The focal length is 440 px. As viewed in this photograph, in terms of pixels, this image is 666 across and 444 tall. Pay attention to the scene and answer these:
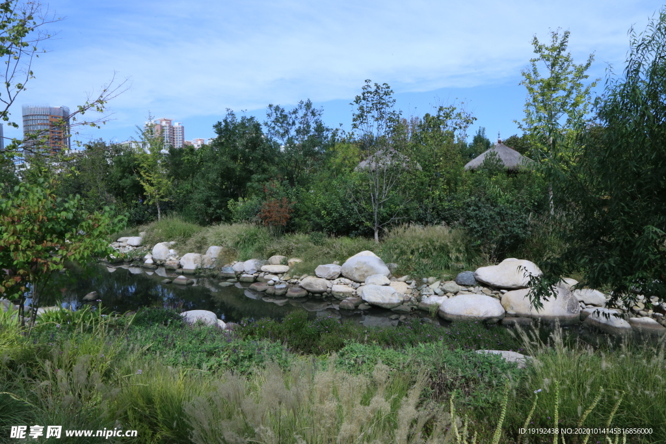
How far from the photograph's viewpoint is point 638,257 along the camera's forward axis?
4.00 m

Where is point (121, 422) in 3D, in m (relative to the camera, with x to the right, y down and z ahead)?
(-1.37, 1.30, 2.83)

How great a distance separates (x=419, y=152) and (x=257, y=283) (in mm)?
6017

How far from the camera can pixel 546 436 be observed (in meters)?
2.90

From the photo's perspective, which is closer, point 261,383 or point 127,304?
point 261,383

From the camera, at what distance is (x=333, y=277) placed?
10.7m

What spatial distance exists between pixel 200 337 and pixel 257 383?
1.96 m

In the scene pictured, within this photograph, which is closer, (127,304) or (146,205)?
(127,304)

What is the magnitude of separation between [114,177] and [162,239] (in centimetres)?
571

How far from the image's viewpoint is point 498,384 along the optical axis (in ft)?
11.5

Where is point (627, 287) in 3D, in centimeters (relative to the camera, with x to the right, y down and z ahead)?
(297, 66, 440)

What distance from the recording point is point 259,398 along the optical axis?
2.73 m

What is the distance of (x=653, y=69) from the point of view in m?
4.04

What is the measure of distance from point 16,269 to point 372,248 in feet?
26.1

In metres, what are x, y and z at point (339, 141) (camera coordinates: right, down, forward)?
(0.31, -3.61, 19.52)

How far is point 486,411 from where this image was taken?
10.5 ft

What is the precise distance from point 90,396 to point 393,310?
6757mm

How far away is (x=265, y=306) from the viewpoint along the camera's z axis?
9.74 meters

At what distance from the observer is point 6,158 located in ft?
18.2

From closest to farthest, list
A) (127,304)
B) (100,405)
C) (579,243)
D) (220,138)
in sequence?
(100,405), (579,243), (127,304), (220,138)

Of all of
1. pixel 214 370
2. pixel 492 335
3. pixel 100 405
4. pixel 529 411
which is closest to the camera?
pixel 100 405

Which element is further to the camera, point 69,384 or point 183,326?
point 183,326

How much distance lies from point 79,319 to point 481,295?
682 cm
